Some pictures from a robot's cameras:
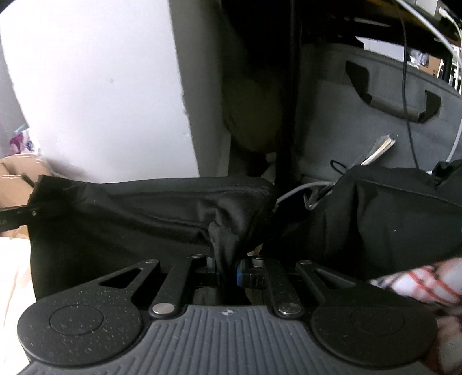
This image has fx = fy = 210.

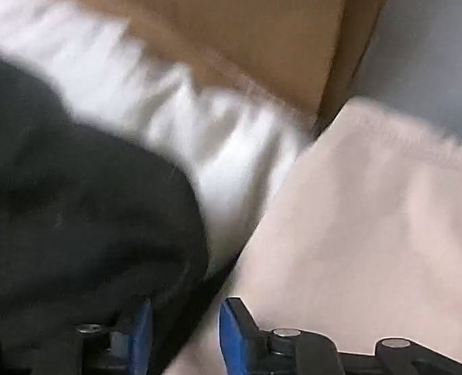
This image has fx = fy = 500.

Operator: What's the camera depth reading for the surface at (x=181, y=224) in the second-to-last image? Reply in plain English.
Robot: The camera is separated from the surface at (x=181, y=224) in the second-to-last image by 6.2 inches.
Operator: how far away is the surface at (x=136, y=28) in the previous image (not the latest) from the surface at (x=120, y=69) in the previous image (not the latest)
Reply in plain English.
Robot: A string stretched from the surface at (x=120, y=69) in the previous image (not the latest) to the surface at (x=136, y=28) in the previous image (not the latest) would measure 1.6 inches.
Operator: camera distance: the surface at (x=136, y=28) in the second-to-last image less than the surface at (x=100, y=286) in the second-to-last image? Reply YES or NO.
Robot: NO
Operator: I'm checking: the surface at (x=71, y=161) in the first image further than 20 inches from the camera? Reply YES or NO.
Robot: NO
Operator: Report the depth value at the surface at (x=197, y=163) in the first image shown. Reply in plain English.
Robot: Measured from the camera, the surface at (x=197, y=163) in the first image shown is 8.7 inches away.
